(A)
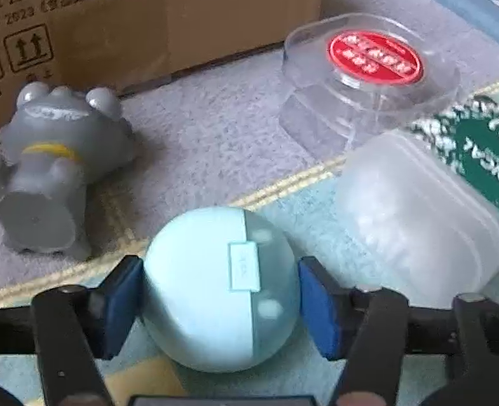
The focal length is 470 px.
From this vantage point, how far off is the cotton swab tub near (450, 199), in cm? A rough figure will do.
15 centimetres
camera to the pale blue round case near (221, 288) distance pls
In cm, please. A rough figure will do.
13 centimetres
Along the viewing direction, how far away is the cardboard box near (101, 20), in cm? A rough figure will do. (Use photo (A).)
19 centimetres
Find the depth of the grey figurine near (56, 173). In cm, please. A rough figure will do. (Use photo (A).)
14 centimetres
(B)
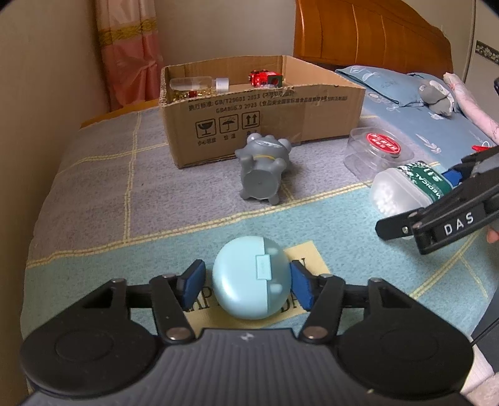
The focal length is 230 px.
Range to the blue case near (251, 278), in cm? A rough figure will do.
13 centimetres
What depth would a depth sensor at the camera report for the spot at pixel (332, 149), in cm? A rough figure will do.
28 centimetres
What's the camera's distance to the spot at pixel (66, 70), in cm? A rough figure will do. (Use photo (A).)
20 centimetres
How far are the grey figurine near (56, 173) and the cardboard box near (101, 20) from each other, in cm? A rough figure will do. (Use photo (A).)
9 centimetres
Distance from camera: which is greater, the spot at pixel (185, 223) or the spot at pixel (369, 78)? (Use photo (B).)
the spot at pixel (369, 78)
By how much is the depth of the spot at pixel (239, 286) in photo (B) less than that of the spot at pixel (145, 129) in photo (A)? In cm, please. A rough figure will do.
9 centimetres
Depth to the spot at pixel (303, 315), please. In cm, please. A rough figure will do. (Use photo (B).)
14 centimetres
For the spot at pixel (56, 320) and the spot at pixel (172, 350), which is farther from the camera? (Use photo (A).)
the spot at pixel (172, 350)
